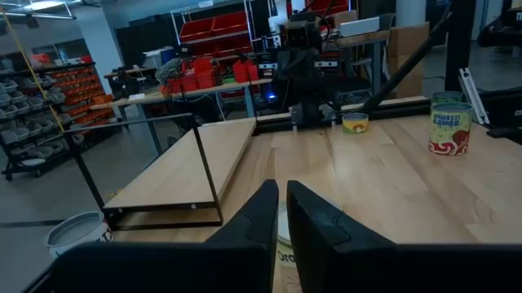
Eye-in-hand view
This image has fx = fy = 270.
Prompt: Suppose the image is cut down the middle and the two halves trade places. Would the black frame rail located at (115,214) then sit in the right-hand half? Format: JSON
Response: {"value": "yes"}

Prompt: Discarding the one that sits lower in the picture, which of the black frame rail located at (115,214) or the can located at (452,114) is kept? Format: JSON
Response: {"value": "the can"}

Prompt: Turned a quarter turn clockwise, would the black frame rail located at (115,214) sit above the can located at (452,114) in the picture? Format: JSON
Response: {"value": "yes"}

